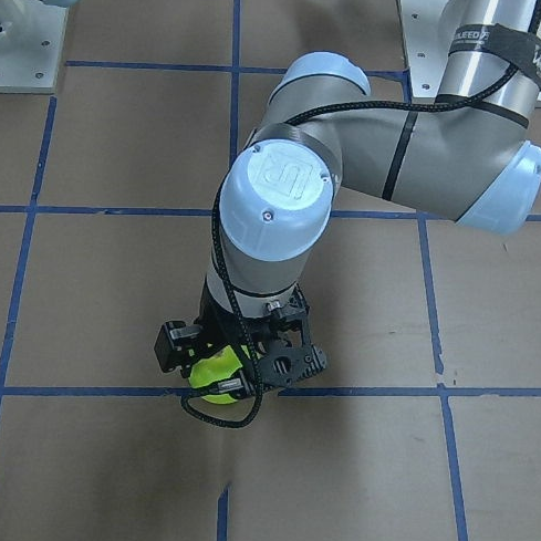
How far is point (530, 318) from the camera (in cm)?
91.4
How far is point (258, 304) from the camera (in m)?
0.63
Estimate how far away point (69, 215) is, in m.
0.96
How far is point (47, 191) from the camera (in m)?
0.97
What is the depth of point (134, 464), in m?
0.81
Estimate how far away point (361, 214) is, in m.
0.98
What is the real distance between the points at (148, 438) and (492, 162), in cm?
46.9
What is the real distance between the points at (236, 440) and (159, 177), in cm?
36.3
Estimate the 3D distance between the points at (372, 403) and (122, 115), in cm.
51.0
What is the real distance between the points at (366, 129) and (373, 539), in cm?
42.3
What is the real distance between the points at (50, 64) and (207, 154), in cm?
26.8
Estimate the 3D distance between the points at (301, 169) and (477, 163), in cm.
13.9
